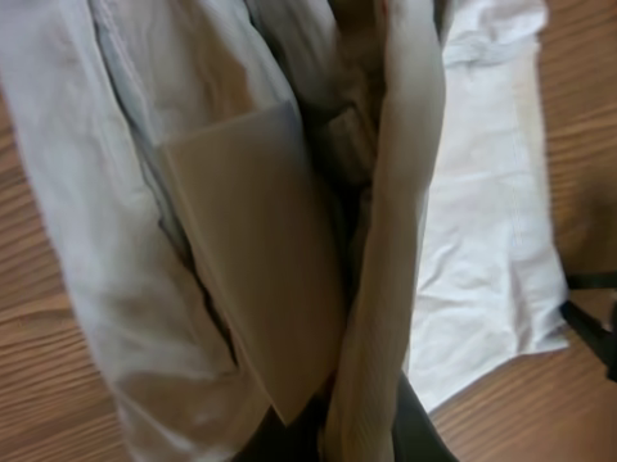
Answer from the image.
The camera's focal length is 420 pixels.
Camera-to-surface at (43, 397) range? Measure in millimetres. No need to be exact. Reply in plain English. -> Along the camera's viewing axis, the surface at (43, 397) is 266 mm out.
Can you estimate how far the surface at (465, 55) is from the surface at (595, 136)? Measure in millimetres. No need to be exact. Reply in plain English. -> Going straight from the surface at (595, 136) to the surface at (465, 55) covers 130 mm.
distance camera the surface at (197, 184)
Measure in millimetres. No need to be exact. Reply in plain English. -> The range from the camera to the surface at (197, 184) is 209 mm.
how far between the surface at (203, 45) and the surface at (43, 397)
Measure in millimetres. No need to be exact. Reply in plain English. -> The distance from the surface at (203, 45) to the surface at (43, 397) is 231 mm.
Does the surface at (203, 45) or the surface at (595, 136) sit farther from the camera? Reply in plain English. -> Of the surface at (203, 45) and the surface at (595, 136), the camera is farther from the surface at (595, 136).
I'd like the distance from the camera to the surface at (109, 361). Measure in millimetres. No need to be exact. Reply in plain English. -> The surface at (109, 361) has a depth from the camera of 265 mm.
Please tell me the depth of the surface at (465, 55) as seen from the camera. Measure in millimetres. No need to be exact. Reply in plain English. -> The distance between the lens and the surface at (465, 55) is 265 mm.
The surface at (125, 59) is how far from the camera? Measure in millimetres. No need to be exact. Reply in plain English. -> The z-distance from the camera to the surface at (125, 59) is 244 mm.
